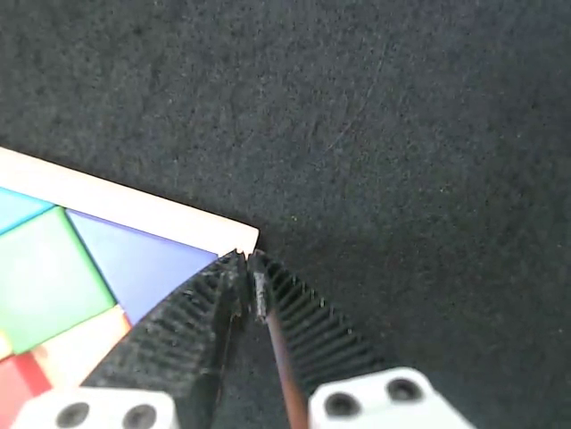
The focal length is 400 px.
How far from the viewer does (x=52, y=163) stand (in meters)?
0.13

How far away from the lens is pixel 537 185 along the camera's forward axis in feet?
0.45

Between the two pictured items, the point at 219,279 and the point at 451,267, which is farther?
the point at 451,267

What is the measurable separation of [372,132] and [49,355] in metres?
0.13

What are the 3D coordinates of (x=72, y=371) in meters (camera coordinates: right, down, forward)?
(-0.068, 0.053, 0.133)

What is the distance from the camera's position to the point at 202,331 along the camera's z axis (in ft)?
0.31

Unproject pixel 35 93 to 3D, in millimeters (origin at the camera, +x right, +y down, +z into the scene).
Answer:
(-80, -38, 133)

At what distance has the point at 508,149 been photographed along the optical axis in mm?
135

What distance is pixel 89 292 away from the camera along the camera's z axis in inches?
5.05

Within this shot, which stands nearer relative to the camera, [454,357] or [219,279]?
[219,279]

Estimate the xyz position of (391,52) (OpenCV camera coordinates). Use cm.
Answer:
(3.6, -5.1, 13.2)

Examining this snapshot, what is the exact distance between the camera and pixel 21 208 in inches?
4.97

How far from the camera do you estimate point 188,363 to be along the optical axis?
0.08 m

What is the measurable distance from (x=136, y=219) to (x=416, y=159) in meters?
0.09

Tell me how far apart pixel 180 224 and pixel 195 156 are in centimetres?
2.3

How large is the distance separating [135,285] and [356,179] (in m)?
0.08

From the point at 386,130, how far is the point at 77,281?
11.1cm

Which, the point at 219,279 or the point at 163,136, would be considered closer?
the point at 219,279

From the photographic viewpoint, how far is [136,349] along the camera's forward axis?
0.289 ft

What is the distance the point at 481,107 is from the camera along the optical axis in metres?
0.13
